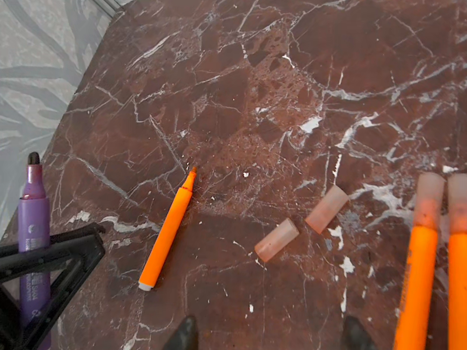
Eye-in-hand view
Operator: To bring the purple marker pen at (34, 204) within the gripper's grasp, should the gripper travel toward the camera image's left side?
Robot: Yes.
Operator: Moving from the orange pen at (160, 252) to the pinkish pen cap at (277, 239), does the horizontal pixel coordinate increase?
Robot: Yes.
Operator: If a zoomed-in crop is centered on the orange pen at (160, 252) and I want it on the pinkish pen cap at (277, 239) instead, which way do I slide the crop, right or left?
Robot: Right.
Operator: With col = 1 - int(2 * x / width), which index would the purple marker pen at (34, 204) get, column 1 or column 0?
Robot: Column 1.
